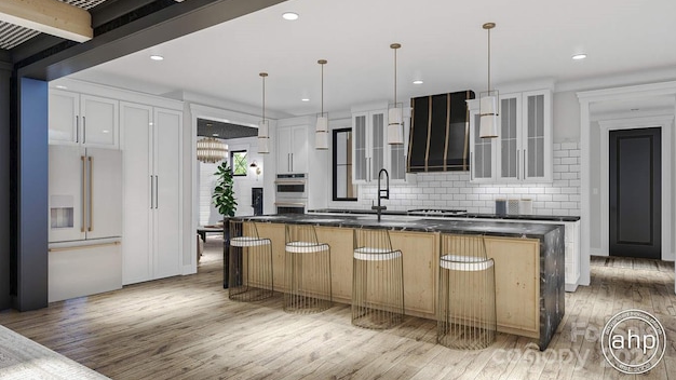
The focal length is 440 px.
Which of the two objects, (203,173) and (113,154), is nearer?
(113,154)

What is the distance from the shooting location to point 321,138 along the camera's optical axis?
16.3 ft

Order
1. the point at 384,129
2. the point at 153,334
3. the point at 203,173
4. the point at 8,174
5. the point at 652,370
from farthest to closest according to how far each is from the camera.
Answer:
the point at 203,173 > the point at 384,129 > the point at 8,174 > the point at 153,334 > the point at 652,370

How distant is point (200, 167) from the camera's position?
11.9 m

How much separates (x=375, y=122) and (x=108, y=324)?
482 cm

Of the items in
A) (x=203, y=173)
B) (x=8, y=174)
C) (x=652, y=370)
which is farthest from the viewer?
(x=203, y=173)

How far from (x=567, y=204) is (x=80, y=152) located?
6128mm

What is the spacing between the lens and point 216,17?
2.81 metres

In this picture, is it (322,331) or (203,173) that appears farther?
(203,173)

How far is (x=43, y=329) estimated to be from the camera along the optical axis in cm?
385

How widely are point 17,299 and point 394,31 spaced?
4.57 meters

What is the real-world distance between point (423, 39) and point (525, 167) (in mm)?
2672

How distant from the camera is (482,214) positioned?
6.19 metres

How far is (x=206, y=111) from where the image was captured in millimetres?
6639

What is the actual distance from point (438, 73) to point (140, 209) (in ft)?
13.9

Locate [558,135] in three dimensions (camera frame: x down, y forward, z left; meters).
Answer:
(-0.74, 5.95, -3.01)

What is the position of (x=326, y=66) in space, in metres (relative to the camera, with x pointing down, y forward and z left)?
(-1.45, 5.12, 0.13)

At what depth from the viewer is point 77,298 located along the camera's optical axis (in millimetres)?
4958

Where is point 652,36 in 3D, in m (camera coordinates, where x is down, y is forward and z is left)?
(-1.45, 4.12, -2.96)

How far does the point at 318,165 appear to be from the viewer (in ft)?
26.1

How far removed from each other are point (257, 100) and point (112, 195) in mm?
2696

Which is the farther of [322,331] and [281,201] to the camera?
[281,201]

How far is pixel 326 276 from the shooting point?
4.79 metres
